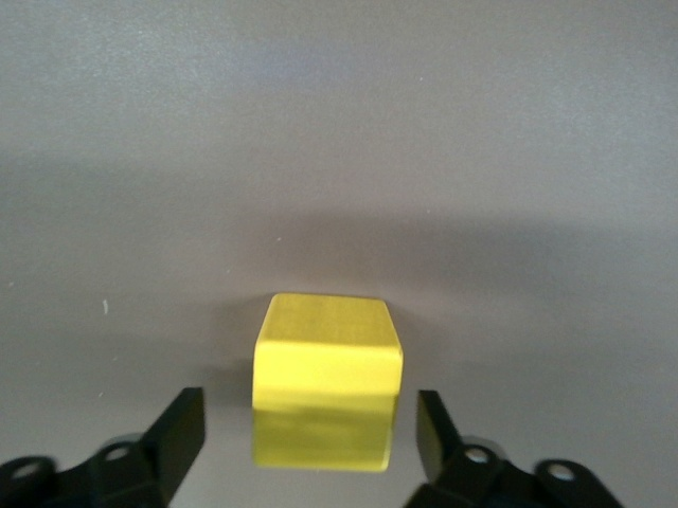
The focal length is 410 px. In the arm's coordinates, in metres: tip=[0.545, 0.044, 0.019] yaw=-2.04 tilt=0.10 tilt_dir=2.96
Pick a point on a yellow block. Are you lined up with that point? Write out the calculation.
Yellow block: at (327, 364)
Spot straight below the gripper: (314, 404)
Error right in the image ≈ 0.005 m
Error up in the image ≈ 0.028 m
Image right, in the arm's axes = (cos(yaw), sin(yaw)) = (cos(-2.04), sin(-2.04)) = (-0.452, -0.892)
Image up, in the arm's axes = (-sin(yaw), cos(yaw)) = (0.892, -0.452)
Move = error right × image right + error up × image up = 0.005 × (-0.452, -0.892) + 0.028 × (0.892, -0.452) = (0.023, -0.017) m
Goal = tip + move = (0.545, 0.044) + (0.023, -0.017) = (0.568, 0.027) m
Length of the move = √(0.023² + (-0.017)²) = 0.029 m
Lined up (within 0.02 m)? 0.029 ≥ 0.02, so no
